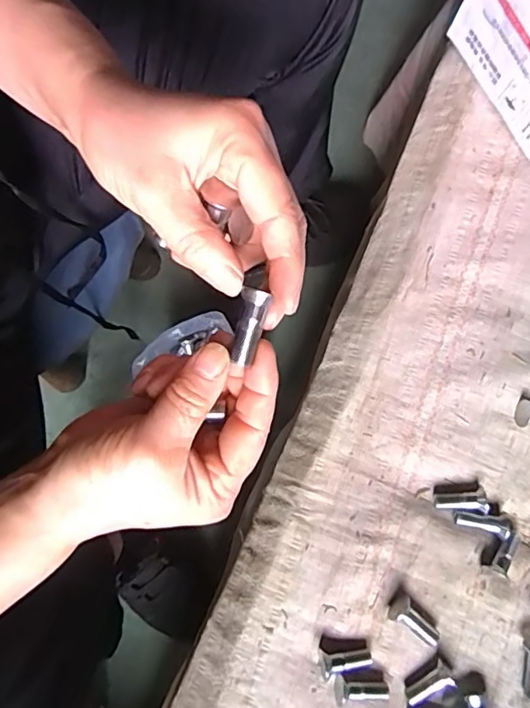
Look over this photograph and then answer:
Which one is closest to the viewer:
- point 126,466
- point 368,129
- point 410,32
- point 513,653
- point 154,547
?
point 126,466

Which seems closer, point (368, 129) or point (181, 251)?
point (181, 251)

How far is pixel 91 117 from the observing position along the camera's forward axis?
0.22 meters

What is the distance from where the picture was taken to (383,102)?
65.0 cm

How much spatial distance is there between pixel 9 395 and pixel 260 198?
0.29 m

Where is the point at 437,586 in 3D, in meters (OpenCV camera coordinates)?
(0.121, 0.163, 0.381)

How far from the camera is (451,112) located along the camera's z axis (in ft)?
1.41

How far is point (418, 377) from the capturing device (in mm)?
400

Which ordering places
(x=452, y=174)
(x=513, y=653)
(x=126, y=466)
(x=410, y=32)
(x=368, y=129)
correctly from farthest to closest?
(x=410, y=32)
(x=368, y=129)
(x=452, y=174)
(x=513, y=653)
(x=126, y=466)

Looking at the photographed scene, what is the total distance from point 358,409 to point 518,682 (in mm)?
215

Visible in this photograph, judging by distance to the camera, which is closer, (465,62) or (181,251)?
(181,251)

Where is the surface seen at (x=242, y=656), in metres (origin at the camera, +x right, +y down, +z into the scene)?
(-0.015, 0.210, 0.377)

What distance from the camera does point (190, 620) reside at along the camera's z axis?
60.9 cm

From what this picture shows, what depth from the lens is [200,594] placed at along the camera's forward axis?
23.96 inches

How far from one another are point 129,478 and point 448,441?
255 millimetres

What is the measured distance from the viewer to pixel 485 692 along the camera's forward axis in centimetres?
36.6

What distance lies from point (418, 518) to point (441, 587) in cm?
4.9

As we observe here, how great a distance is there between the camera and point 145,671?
654 mm

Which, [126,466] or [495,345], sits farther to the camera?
[495,345]

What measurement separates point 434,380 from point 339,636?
0.19m

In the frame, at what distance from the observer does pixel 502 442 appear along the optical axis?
39.6 centimetres

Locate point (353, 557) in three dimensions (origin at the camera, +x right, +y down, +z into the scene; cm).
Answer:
(6.2, 14.2, 37.9)

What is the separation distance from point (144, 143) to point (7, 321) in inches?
11.67
